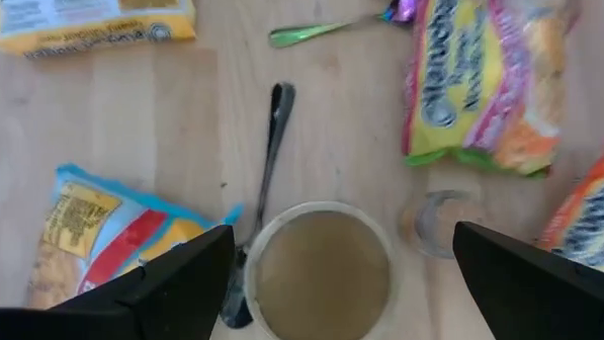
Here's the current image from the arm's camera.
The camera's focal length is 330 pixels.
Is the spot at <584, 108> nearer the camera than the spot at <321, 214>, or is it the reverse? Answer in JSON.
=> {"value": "spot at <321, 214>"}
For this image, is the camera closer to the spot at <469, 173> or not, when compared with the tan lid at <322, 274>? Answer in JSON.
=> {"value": false}
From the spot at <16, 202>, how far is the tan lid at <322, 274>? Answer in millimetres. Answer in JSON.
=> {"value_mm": 241}
